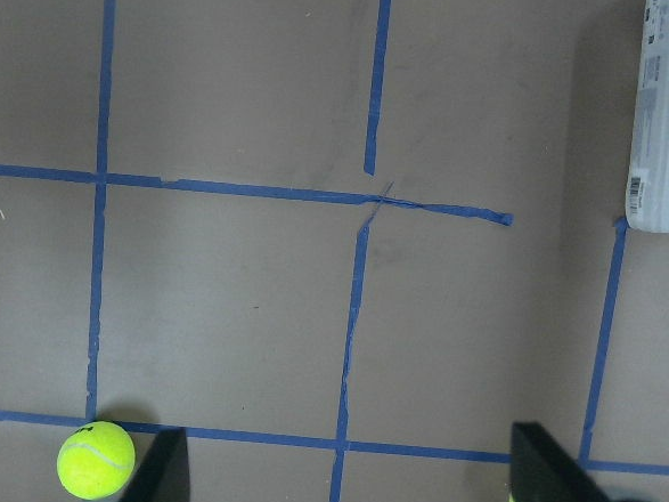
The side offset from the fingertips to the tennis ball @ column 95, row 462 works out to 0.20 metres left.
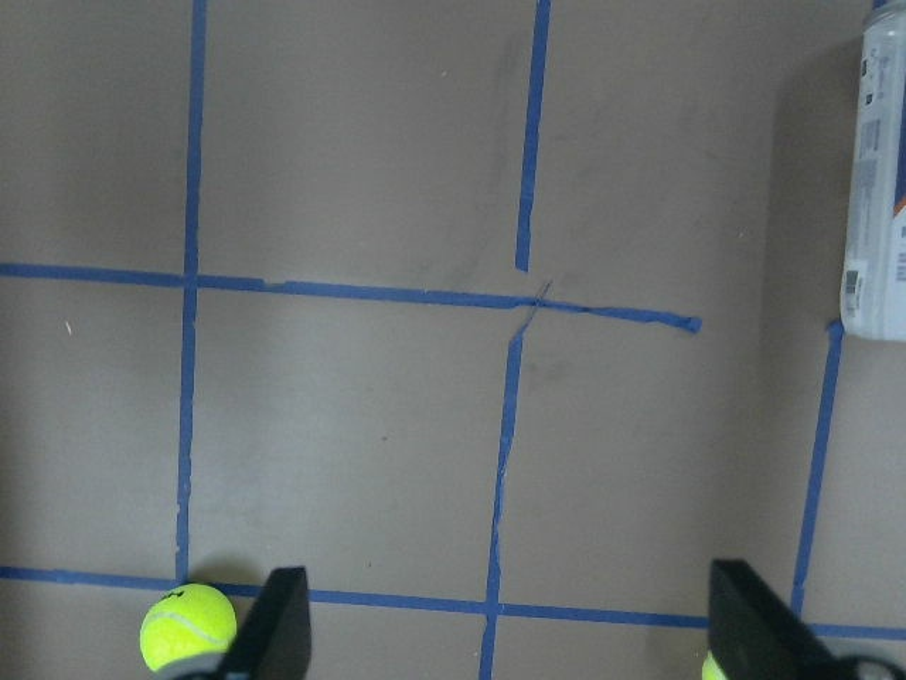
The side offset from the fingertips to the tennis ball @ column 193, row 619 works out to 0.20 metres left.
